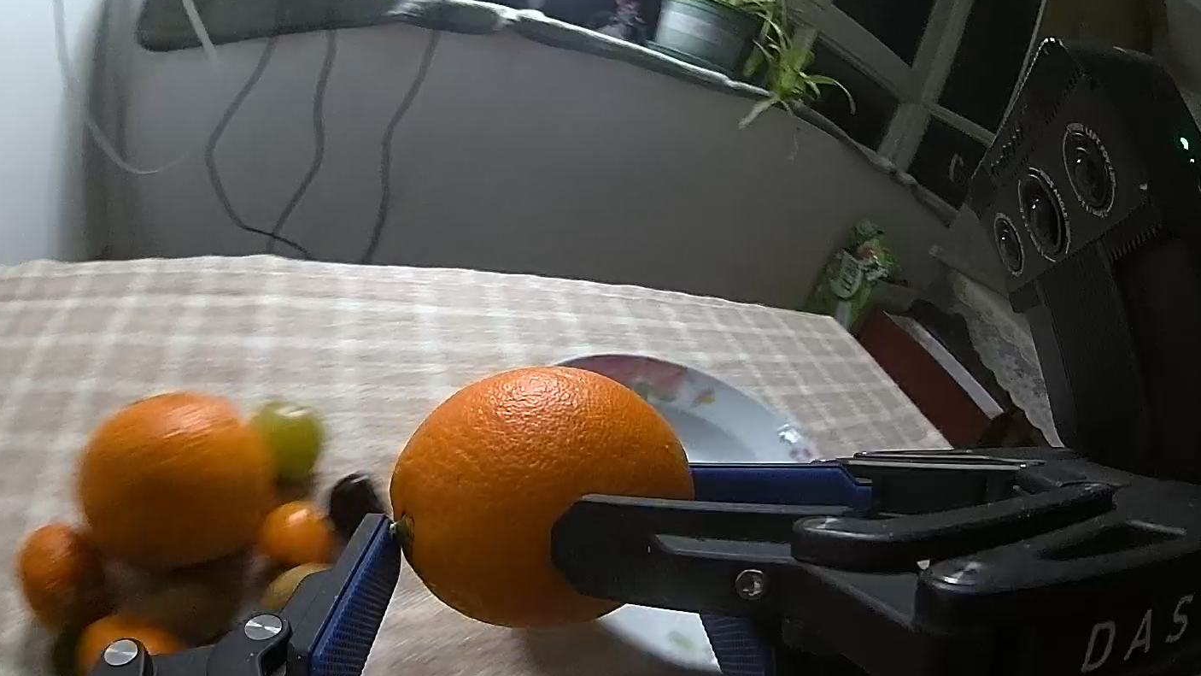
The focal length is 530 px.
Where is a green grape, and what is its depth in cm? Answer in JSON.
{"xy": [293, 431], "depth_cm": 19.2}
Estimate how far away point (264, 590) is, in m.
0.160
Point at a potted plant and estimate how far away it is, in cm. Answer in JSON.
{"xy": [715, 18], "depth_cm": 57.6}
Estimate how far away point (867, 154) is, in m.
0.746
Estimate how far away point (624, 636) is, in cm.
15.3
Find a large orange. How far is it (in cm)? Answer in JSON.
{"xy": [483, 481], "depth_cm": 10.0}
